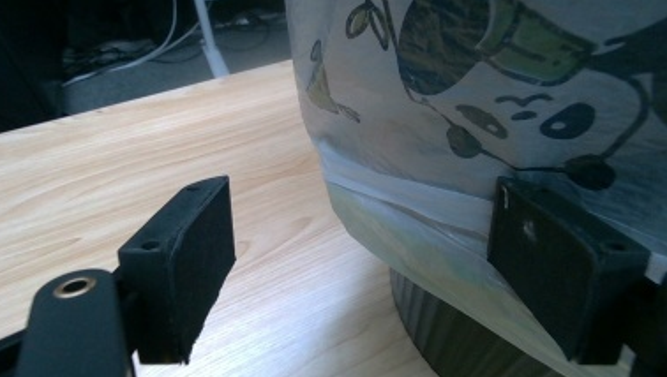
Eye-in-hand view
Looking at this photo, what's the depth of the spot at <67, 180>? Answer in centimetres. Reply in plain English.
Somewhere near 32.9 cm.
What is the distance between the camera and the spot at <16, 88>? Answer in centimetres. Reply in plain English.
Around 115.1 cm.
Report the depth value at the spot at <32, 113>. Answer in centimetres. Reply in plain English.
The spot at <32, 113> sits about 122.1 cm away.
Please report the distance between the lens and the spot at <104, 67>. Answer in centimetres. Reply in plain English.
I'd say 164.9 cm.
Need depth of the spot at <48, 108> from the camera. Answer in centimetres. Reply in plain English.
Somewhere near 124.9 cm.
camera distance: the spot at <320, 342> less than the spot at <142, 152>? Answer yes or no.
yes
